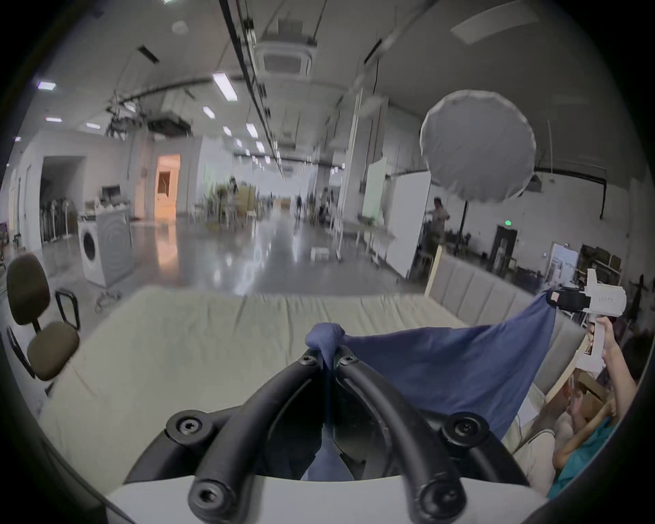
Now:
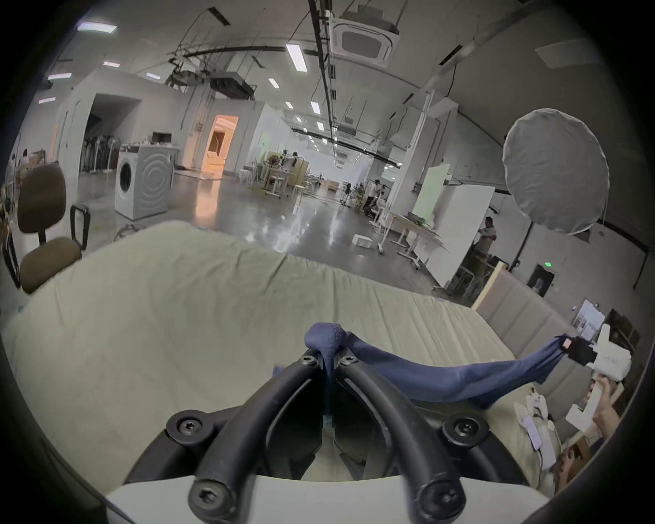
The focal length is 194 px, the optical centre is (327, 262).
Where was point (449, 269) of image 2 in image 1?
[406, 258]
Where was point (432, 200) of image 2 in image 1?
[376, 197]
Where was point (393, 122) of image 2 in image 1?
[329, 128]
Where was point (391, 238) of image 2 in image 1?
[349, 242]
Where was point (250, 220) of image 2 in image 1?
[213, 258]
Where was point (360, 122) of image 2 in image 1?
[298, 134]
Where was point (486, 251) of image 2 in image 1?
[442, 231]
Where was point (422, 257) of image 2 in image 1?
[380, 252]
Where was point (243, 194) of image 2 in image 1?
[199, 233]
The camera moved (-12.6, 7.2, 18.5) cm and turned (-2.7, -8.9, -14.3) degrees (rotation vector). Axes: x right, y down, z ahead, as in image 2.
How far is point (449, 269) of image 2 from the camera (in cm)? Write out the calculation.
Same point in image 1: (406, 258)
Lens distortion: too large to triangulate
Estimated depth ~ 264.8 cm
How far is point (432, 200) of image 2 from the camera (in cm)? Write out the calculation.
Same point in image 1: (376, 197)
Lens distortion: too large to triangulate
Estimated depth ~ 350.4 cm
